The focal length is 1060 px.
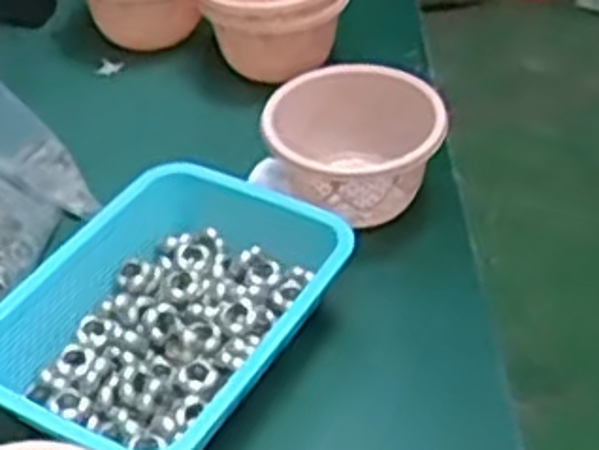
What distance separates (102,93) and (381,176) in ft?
1.226

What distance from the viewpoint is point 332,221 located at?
78.9 centimetres

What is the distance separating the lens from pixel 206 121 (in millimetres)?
1053

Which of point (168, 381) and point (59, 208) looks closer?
point (168, 381)

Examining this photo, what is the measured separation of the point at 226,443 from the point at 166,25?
474 mm

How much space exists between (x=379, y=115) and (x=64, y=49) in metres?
0.376

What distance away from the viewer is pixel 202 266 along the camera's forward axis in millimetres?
817

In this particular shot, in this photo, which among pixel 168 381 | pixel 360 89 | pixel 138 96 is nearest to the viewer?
pixel 168 381

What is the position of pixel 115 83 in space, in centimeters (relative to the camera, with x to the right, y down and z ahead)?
(-18.5, -14.2, 107.0)

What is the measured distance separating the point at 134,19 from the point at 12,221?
0.970ft

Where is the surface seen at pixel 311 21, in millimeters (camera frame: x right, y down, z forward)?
(11, -189, 994)

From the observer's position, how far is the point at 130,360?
2.458ft

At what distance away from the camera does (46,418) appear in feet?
2.169

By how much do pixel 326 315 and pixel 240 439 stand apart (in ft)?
0.416

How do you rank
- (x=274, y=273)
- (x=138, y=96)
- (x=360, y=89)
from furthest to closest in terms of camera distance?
1. (x=138, y=96)
2. (x=360, y=89)
3. (x=274, y=273)

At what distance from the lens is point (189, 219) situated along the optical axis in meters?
0.838

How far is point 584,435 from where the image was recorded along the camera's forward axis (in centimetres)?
153.7

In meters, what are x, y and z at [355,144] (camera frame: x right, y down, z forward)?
(0.049, -0.072, 0.946)

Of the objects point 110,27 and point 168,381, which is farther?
point 110,27

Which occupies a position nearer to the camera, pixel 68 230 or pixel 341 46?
pixel 68 230

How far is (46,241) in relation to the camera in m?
0.872

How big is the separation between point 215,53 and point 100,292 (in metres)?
0.341

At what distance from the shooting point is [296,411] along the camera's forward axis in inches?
30.50
